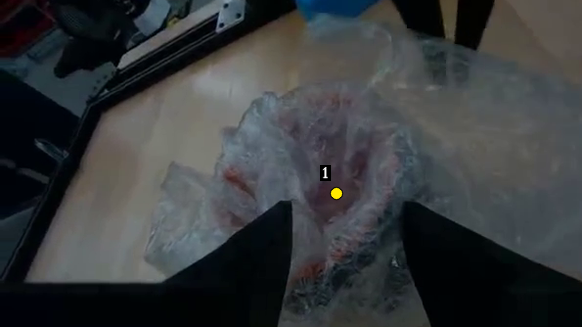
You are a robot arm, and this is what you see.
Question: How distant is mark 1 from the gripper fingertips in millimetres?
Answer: 15 mm from the fingertips.

